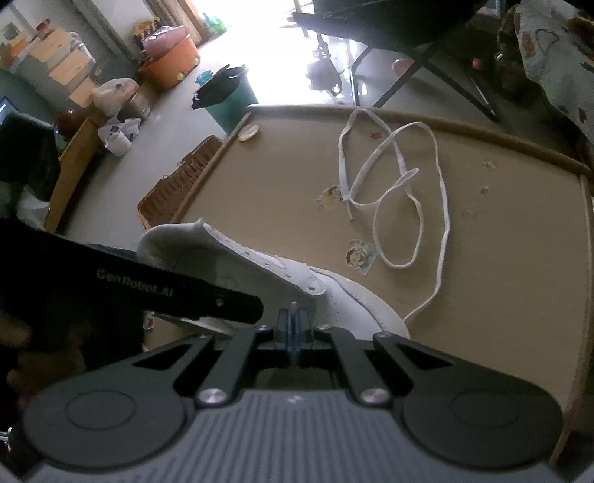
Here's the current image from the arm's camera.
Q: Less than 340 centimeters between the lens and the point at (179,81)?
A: yes
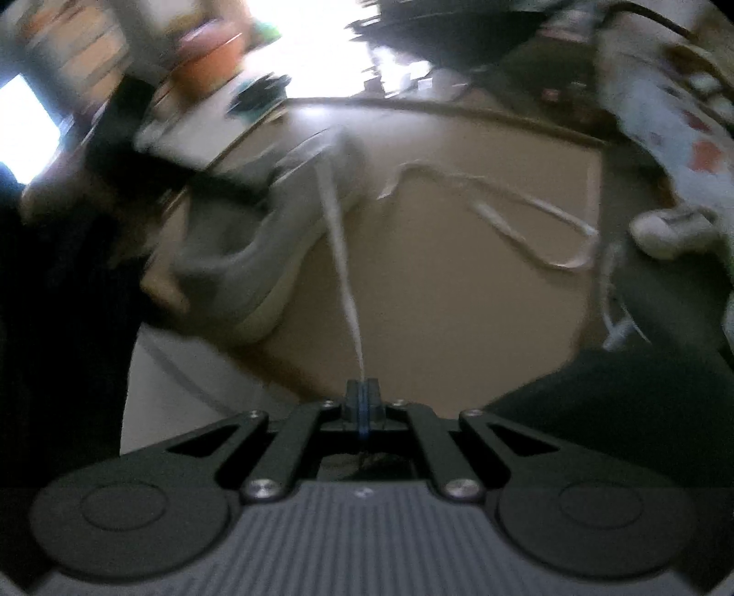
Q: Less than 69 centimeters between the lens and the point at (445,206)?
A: yes
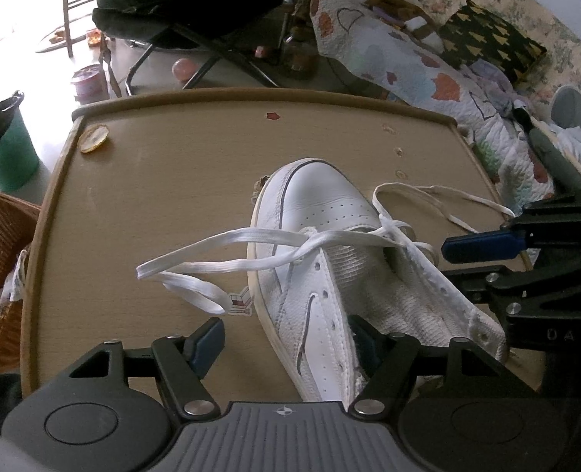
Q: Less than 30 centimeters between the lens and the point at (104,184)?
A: yes
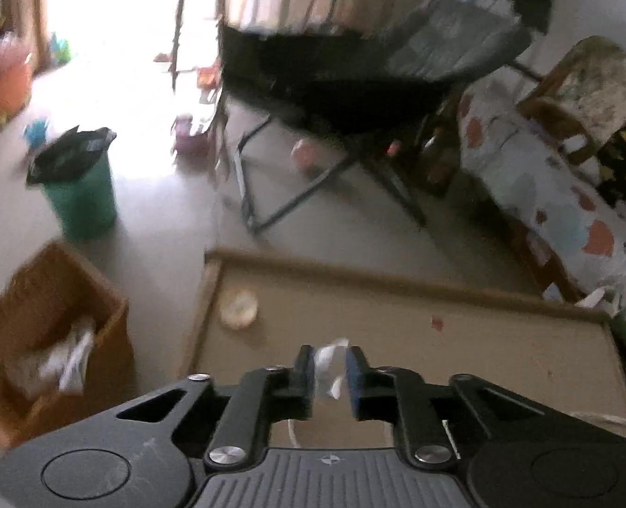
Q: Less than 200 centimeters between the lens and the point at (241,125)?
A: yes
